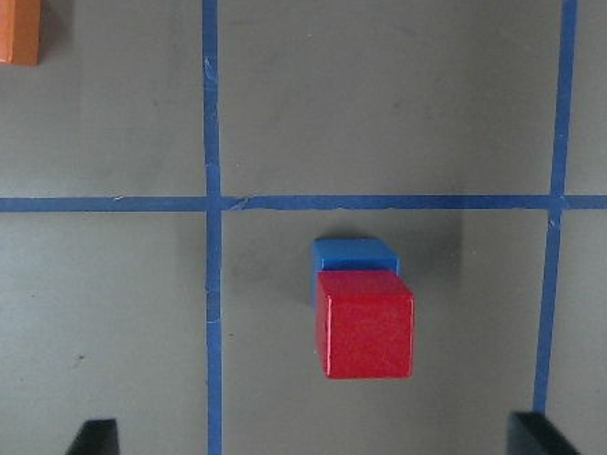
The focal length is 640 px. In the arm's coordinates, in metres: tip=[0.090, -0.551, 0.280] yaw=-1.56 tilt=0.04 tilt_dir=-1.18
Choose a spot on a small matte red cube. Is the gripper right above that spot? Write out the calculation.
Small matte red cube: at (364, 305)
Spot straight below the gripper: (266, 243)
Gap right in the picture ≈ 0.050 m
Gap up in the picture ≈ -0.021 m
Picture right, in the arm's axes = (cos(yaw), sin(yaw)) = (cos(-1.56), sin(-1.56)) = (0.011, -1.000)
Picture up, in the arm's axes = (-sin(yaw), cos(yaw)) = (1.000, 0.011)
Move = gap right * picture right + gap up * picture up = 0.050 * (0.011, -1.000) + (-0.021) * (1.000, 0.011) = (-0.020, -0.050) m
New position = tip + move = (0.090, -0.551) + (-0.020, -0.050) = (0.070, -0.601) m
Distance to move = sqrt((-0.020)^2 + (-0.050)^2) = 0.054 m
Lined up (within 0.02 m)? 0.054 >= 0.02, so no
